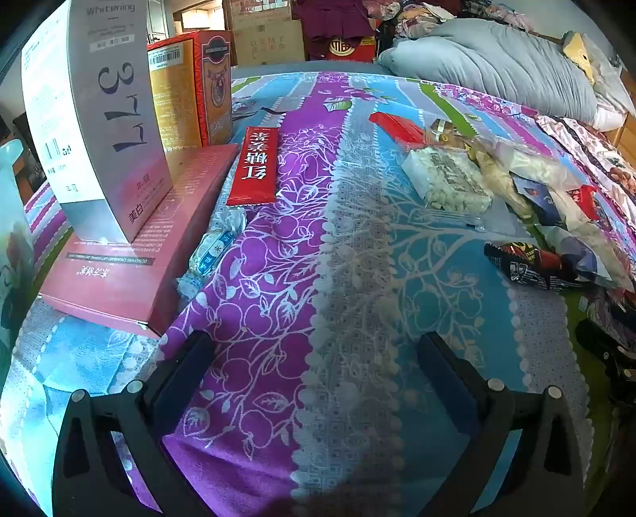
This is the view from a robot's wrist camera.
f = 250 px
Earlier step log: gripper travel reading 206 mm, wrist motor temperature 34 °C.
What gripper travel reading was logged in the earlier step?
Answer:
206 mm
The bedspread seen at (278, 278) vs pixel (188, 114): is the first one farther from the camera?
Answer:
No
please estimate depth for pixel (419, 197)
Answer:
Approx. 16.7 centimetres
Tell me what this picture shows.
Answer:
A robot gripper or hand-held gripper points at a patterned cloth surface with boxes and small packaged snacks on it.
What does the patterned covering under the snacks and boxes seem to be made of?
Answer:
Woven fabric
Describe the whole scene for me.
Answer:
A colourful cloth with purple, blue and green stripes and floral designs covers a broad surface. Several boxes stand or lie on the left, and a pile of small wrapped items sits on the right, with two black gripper jaws in front. Behind them are a grey bundle of bedding, cardboard boxes and other household clutter.
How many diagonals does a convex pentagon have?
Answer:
A convex pentagon has five diagonals.
